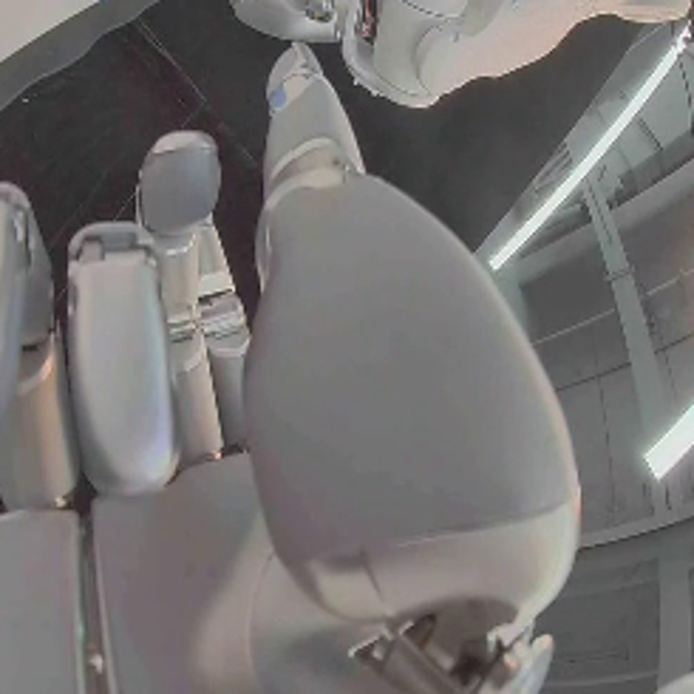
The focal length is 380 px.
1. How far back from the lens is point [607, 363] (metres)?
about 2.633m
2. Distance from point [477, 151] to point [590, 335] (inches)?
about 85.0in
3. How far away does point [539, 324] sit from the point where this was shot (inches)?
about 113.1in
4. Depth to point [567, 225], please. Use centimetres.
about 272.6cm
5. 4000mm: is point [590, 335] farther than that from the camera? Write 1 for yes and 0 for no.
0
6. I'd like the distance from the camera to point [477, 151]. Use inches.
about 46.5in
